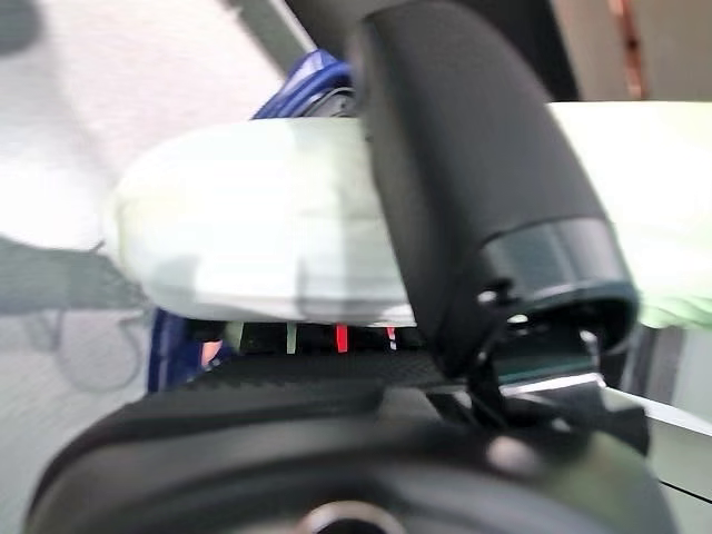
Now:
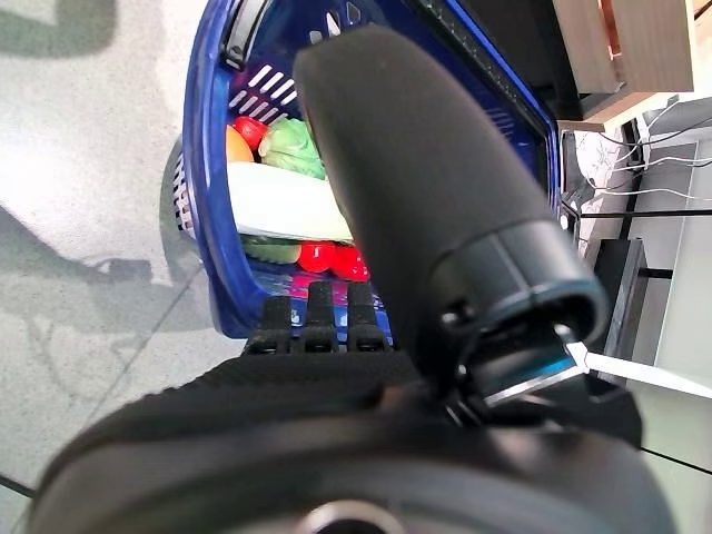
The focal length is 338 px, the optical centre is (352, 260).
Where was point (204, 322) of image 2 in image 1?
hidden
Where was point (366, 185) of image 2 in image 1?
on the gripper
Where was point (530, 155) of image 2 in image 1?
hidden
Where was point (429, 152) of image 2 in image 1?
moved
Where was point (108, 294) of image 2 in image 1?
[116, 404]
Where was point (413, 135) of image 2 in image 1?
moved
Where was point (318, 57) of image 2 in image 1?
on the gripper
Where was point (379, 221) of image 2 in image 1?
on the gripper
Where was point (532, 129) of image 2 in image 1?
hidden
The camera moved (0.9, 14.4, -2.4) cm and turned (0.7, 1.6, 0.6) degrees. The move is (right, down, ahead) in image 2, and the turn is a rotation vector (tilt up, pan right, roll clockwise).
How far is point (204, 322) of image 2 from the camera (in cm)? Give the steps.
Same point in image 1: hidden, so can't triangulate
Estimated depth ≈ 51.0 cm
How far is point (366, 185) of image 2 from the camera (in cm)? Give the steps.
Same point in image 1: it moves with the camera, so can't triangulate
Estimated depth ≈ 6.0 cm
